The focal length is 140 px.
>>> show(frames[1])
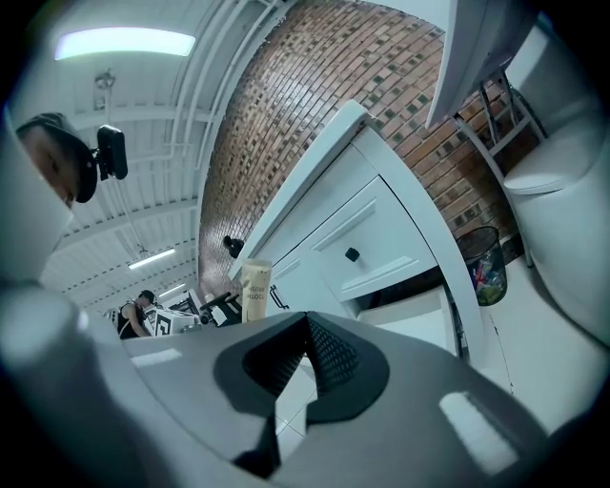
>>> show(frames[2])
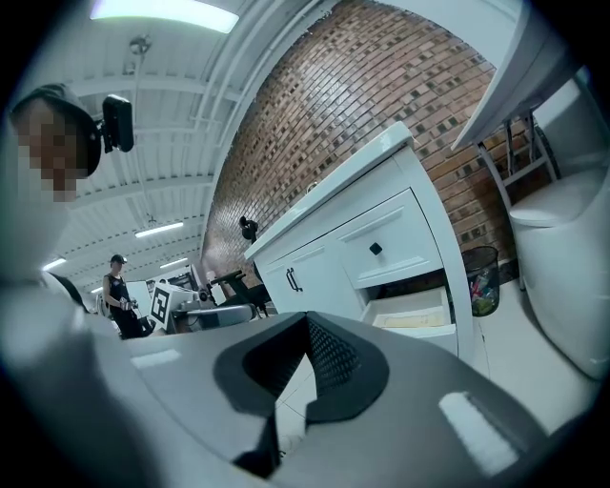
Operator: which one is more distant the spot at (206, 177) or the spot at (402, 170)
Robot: the spot at (206, 177)
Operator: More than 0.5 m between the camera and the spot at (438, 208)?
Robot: no
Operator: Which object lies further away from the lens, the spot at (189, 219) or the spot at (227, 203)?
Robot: the spot at (189, 219)
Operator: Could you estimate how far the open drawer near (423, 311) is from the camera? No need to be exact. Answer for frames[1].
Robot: roughly 0.29 m
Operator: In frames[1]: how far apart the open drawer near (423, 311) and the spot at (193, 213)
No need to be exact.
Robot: roughly 3.62 m
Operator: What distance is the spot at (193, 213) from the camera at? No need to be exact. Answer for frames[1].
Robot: roughly 2.58 m
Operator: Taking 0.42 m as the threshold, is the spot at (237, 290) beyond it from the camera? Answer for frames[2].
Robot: yes
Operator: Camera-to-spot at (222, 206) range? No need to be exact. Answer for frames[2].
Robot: roughly 2.30 m
